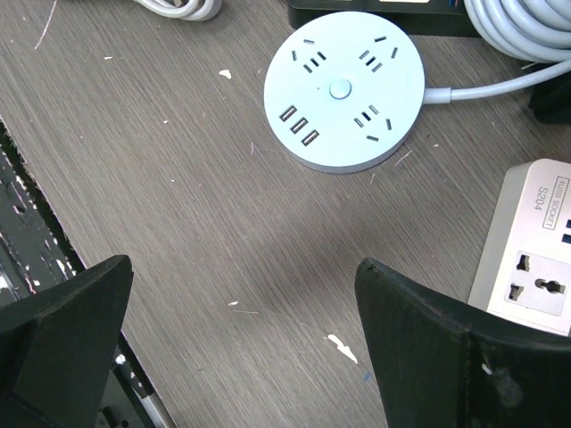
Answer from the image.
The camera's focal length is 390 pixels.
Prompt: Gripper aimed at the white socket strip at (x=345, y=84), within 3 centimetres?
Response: no

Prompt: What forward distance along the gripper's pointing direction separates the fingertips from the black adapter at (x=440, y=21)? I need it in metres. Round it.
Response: 0.19 metres

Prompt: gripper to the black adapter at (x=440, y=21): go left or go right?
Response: right

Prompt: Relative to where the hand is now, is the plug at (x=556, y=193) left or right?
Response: right

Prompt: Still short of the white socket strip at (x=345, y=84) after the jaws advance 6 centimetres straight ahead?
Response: yes

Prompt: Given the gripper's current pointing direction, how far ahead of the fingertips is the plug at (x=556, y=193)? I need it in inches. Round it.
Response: 3 inches

